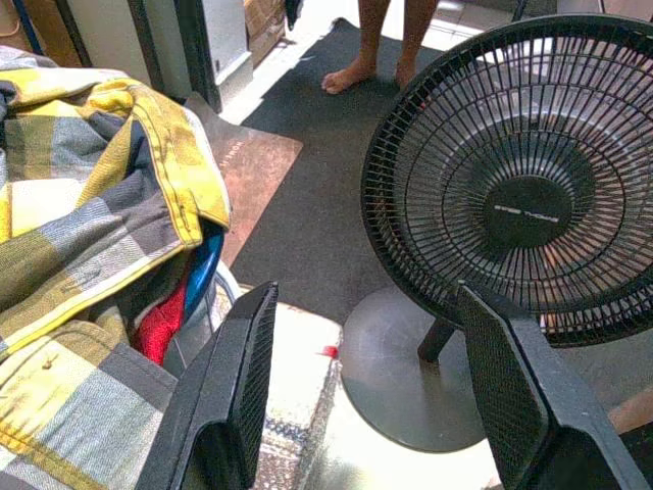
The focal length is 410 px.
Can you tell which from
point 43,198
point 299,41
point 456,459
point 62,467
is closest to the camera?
point 62,467

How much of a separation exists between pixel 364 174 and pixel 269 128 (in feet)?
2.344

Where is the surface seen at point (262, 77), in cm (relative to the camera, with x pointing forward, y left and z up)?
(120.1, 19.2, 47.9)

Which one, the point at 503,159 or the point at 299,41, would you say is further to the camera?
the point at 299,41

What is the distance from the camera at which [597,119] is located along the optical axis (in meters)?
0.348

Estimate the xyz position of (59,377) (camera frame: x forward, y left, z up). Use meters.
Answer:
(0.163, 0.106, -0.053)

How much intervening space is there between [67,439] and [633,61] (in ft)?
1.411

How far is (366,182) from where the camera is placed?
0.424 meters

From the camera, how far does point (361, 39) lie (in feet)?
3.837

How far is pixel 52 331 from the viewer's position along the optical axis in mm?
171

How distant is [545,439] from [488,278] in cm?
39.5

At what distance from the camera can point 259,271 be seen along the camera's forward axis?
0.851m

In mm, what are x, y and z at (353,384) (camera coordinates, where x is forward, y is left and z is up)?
(735, -44, -253)

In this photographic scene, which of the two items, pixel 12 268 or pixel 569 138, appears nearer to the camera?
pixel 12 268

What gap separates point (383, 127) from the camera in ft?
1.305

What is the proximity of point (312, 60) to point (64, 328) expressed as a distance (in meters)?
1.250

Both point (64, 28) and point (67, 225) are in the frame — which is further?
point (64, 28)

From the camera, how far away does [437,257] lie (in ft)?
1.456

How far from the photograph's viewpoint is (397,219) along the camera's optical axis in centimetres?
44.0

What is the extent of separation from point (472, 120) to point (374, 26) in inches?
35.14

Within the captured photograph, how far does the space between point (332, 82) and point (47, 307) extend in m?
1.122

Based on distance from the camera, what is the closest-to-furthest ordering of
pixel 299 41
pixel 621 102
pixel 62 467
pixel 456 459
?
1. pixel 62 467
2. pixel 621 102
3. pixel 456 459
4. pixel 299 41

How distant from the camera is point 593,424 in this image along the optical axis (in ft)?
0.212
